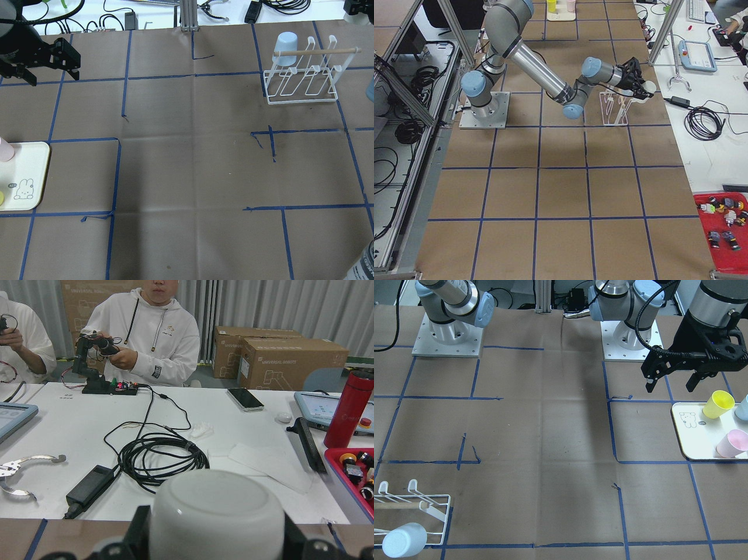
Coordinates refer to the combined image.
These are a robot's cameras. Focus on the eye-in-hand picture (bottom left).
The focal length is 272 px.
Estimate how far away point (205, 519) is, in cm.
10.2
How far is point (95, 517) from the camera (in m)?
0.547
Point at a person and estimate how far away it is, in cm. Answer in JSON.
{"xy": [156, 338], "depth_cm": 129.8}
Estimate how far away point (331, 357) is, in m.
2.564
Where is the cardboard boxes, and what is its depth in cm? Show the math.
Pixel: (293, 362)
Opposite edges: (240, 364), (344, 364)
Span in the image = 344 - 240 = 104 px
True span ≈ 98.3 cm
Depth = focal length × true span / span in the image = 272 × 98.3 / 104 = 257.1 cm
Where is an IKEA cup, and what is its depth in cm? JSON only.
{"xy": [215, 495], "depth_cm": 11.9}
